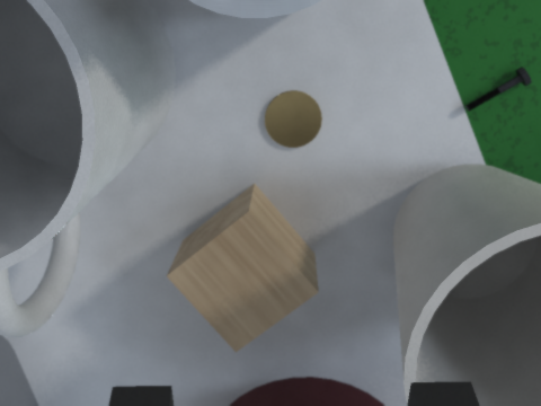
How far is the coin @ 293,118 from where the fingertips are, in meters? ~0.151 m
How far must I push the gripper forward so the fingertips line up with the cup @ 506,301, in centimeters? ~11.4 cm
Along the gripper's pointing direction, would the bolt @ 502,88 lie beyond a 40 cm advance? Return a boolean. false
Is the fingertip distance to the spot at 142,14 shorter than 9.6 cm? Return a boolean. false
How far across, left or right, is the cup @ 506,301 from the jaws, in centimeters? right 9.6 cm
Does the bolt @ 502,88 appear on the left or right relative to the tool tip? right
